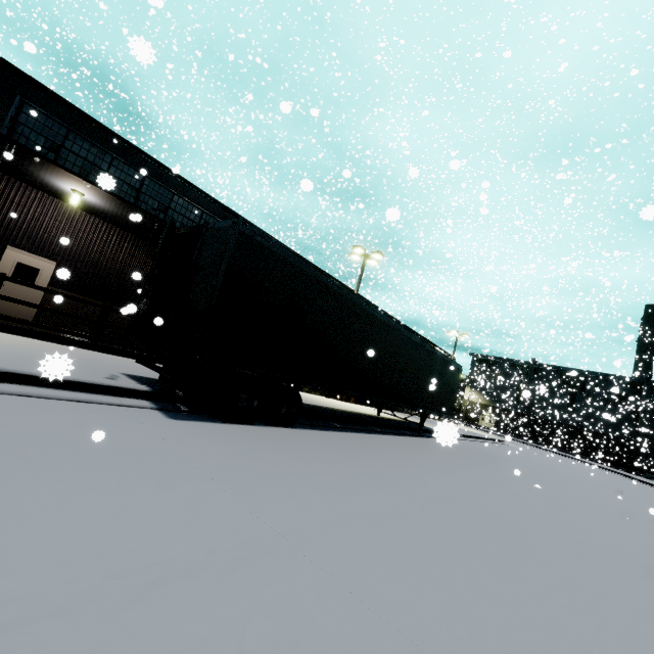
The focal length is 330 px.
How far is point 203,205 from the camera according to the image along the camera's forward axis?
607 inches

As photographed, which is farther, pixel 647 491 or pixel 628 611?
pixel 647 491

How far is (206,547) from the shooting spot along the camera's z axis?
2357mm

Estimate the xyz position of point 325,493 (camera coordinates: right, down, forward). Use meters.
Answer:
(-0.02, 2.10, 4.14)

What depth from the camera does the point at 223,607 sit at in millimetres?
1860

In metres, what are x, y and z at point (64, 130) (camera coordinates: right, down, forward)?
(-9.26, -6.95, 11.55)

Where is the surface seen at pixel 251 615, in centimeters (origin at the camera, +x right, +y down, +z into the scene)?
(-43, 164, 186)

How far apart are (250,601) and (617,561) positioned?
18.5 ft

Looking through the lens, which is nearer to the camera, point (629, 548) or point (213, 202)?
point (629, 548)

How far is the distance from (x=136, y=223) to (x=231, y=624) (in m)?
14.8

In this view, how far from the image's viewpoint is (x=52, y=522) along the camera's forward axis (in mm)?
2164

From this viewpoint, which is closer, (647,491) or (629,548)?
(629,548)

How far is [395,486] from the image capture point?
5.36 metres

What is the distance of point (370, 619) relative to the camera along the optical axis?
2100mm

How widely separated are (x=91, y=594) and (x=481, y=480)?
8.44 m

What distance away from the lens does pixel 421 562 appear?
3.05 meters

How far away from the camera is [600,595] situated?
3396 millimetres

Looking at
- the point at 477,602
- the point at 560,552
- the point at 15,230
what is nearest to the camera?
the point at 477,602

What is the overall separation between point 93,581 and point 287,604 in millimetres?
1114

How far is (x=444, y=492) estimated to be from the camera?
5.91m

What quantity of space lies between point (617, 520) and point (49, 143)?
795 inches

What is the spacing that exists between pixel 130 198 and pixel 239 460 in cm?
1314

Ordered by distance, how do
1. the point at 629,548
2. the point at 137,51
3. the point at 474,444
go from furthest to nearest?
the point at 474,444 → the point at 629,548 → the point at 137,51
